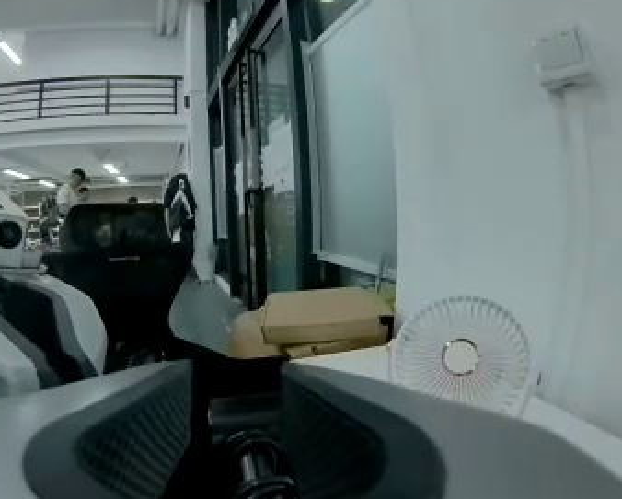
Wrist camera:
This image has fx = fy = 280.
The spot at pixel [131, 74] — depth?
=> 3.630 m.
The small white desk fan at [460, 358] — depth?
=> 0.290 m.
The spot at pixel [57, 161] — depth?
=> 3.455 m.
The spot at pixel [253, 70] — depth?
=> 2.152 m.
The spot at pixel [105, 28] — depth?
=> 3.120 m.
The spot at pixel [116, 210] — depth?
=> 0.640 m.
